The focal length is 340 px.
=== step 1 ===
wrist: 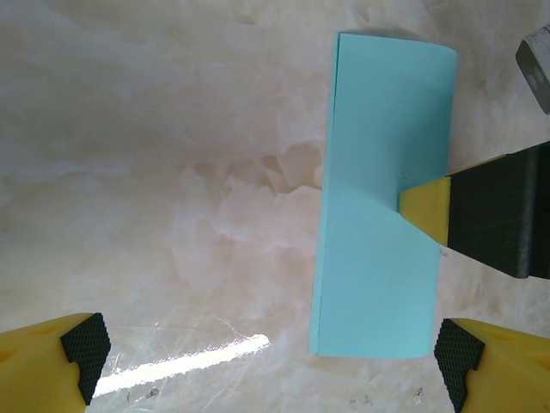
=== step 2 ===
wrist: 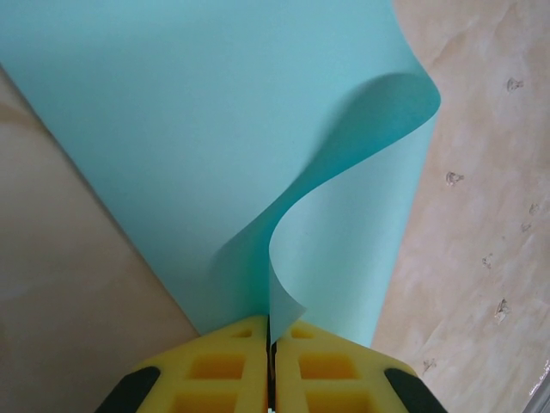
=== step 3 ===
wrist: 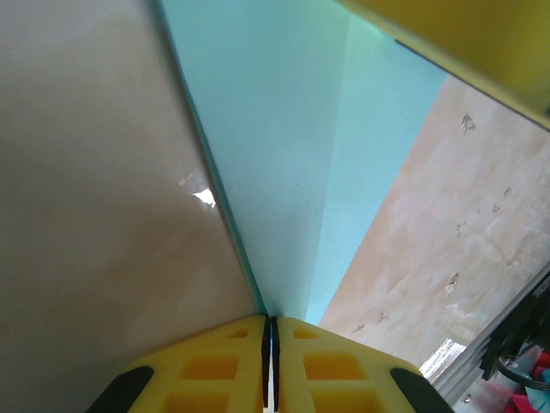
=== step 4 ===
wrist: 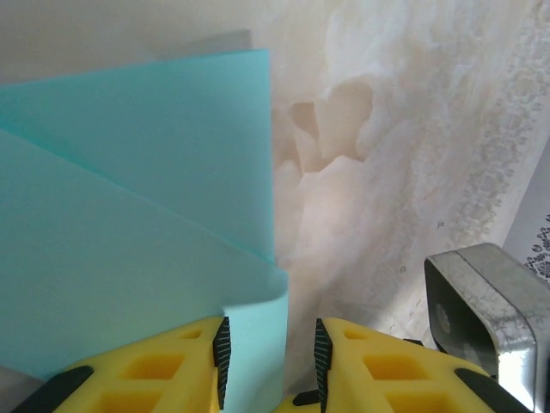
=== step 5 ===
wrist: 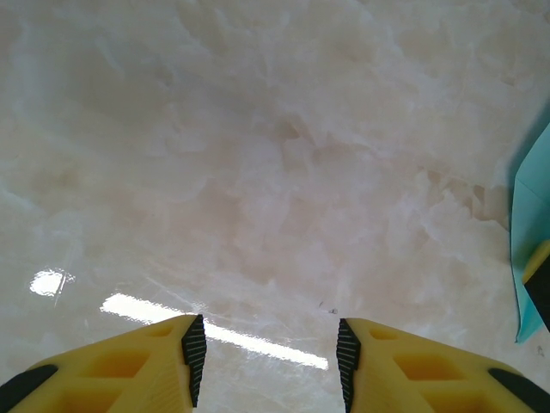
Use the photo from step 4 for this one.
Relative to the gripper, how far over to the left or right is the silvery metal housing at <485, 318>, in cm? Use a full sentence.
I need to move sideways to line up with the silvery metal housing at <485, 318>, and the move is 5 cm to the right.
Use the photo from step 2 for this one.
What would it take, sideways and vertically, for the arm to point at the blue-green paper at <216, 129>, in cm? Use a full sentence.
The end effector points straight at the blue-green paper at <216, 129> after shifting 1 cm to the left and 5 cm up.
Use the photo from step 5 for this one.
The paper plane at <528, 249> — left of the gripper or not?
no
